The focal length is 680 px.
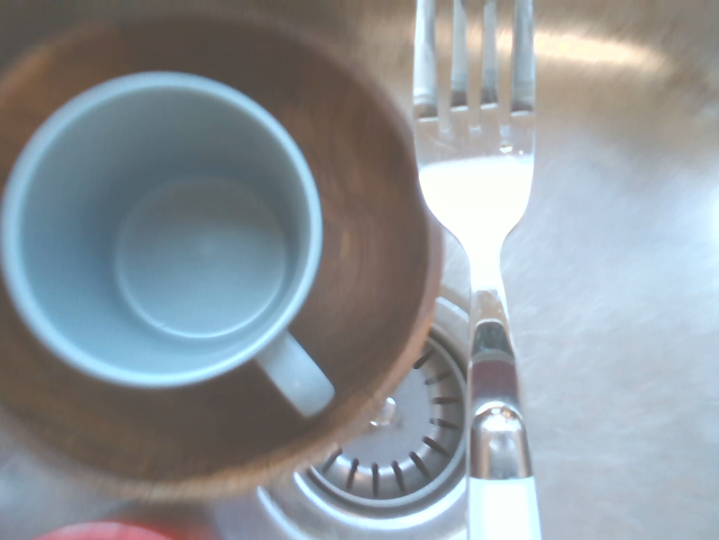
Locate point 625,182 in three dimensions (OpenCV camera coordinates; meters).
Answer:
(0.109, -0.033, 0.282)

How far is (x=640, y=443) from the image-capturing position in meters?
0.268

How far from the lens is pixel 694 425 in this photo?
26.9cm

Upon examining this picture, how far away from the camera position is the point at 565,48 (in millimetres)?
285

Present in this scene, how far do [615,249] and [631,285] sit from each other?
0.052 ft

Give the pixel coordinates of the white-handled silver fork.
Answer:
(501, 509)

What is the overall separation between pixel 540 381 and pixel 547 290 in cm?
3.6

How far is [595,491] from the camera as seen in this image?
10.41 inches

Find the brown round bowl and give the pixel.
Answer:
[364, 242]

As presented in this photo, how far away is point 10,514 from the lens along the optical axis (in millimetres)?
241

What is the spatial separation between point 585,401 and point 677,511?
0.175 ft

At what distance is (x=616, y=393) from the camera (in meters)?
0.270

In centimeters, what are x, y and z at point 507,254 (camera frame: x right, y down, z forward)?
(5.9, -0.4, 27.7)

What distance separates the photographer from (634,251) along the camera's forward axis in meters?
0.279

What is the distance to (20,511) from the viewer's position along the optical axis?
242 mm
